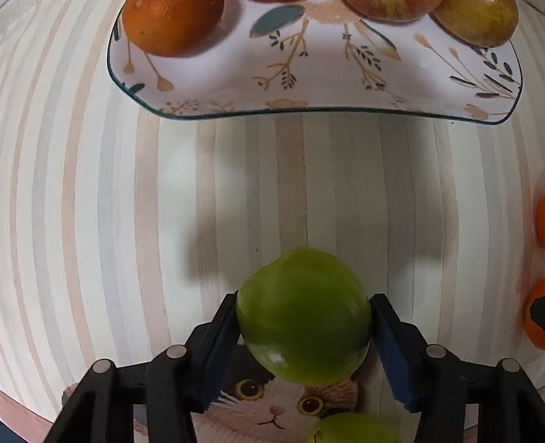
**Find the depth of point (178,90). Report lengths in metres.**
0.124 metres.

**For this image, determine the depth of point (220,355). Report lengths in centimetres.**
8.2 centimetres.

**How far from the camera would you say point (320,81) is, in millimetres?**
130 millimetres.

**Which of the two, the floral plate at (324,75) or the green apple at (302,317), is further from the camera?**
The floral plate.

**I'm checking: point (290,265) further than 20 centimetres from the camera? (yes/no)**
No.

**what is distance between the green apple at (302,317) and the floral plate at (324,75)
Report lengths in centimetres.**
12.3 centimetres.

